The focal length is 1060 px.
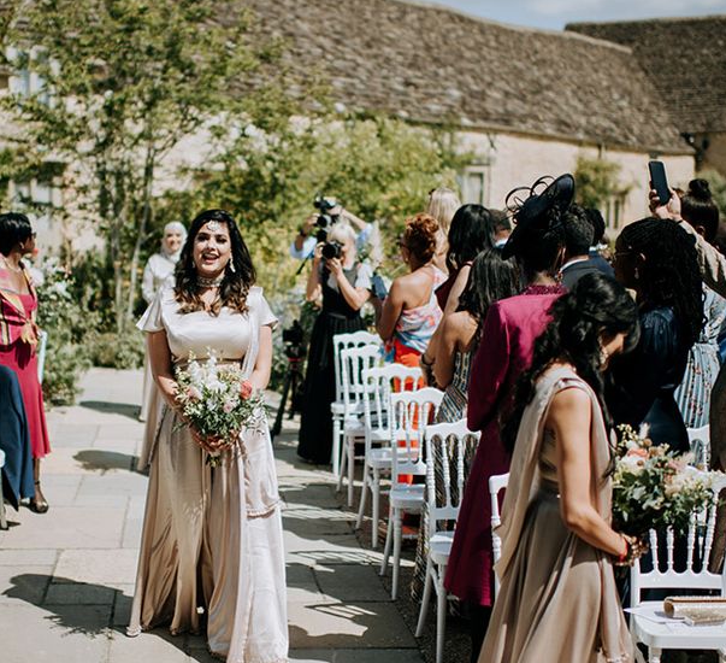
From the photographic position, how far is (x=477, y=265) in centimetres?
507

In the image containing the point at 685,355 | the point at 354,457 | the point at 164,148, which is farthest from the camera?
the point at 164,148

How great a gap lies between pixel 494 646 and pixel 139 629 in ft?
7.75

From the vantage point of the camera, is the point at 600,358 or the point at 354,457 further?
the point at 354,457

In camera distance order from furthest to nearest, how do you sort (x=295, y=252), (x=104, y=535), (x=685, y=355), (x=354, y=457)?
(x=295, y=252) > (x=354, y=457) > (x=104, y=535) > (x=685, y=355)

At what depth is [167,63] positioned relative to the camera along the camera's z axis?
14709 mm

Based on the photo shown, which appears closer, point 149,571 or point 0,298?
point 149,571

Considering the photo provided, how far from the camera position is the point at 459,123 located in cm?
2497

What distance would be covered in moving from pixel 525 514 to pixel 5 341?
476 centimetres

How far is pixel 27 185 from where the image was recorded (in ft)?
51.2

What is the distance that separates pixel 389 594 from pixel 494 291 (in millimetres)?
2078

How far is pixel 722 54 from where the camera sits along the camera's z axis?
39.5 m

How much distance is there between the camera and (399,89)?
24.9 meters

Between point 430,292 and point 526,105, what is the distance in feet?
75.3

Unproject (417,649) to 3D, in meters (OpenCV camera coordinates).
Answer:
(0.27, 1.59, 5.33)

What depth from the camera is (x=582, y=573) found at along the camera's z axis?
344cm

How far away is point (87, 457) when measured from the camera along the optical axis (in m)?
9.21

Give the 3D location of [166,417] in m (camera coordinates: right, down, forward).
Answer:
(-0.97, 0.42, 5.22)

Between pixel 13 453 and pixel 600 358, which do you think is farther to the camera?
pixel 13 453

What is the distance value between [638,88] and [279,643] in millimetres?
35470

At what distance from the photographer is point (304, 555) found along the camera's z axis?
22.4 ft

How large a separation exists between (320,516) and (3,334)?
2.59m

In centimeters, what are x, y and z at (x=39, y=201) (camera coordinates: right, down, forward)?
(-475, -190, 1547)
